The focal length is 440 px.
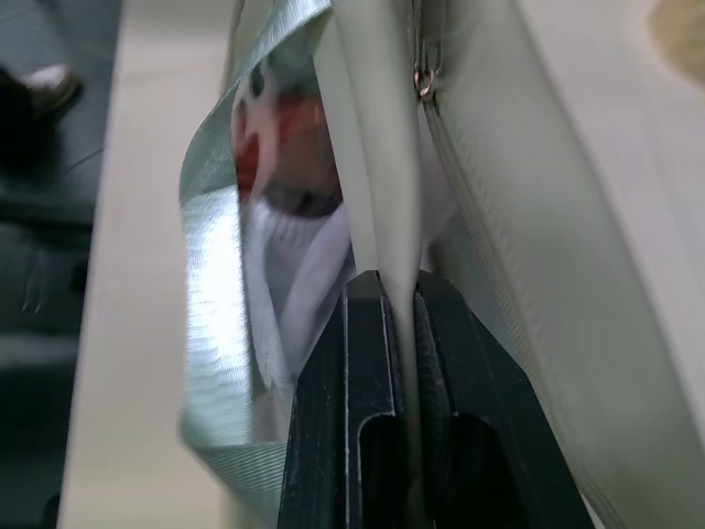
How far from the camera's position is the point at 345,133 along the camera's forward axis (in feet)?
0.317

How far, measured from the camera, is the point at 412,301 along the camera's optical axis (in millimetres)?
77

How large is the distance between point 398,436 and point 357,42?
0.071 meters

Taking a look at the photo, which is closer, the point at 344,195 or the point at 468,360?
the point at 468,360

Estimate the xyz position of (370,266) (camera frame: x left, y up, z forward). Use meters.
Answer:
(-0.005, 0.000, 0.090)

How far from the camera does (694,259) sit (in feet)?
0.898

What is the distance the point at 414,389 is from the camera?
7.0 cm

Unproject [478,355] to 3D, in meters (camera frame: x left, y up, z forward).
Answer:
(-0.020, -0.014, 0.065)

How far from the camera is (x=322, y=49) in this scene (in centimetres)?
10.3

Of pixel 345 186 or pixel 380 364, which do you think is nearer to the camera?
pixel 380 364

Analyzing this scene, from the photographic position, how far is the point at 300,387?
0.063 meters

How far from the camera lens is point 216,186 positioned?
136mm

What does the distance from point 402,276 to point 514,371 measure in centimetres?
2.5

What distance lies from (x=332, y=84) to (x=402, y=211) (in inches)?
1.56

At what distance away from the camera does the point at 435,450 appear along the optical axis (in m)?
0.062

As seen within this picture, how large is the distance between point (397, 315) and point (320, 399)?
0.071 feet

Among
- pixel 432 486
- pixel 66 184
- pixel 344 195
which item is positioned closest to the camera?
pixel 432 486

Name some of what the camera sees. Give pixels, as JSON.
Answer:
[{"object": "shiny ribbon strap", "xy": [215, 320]}]
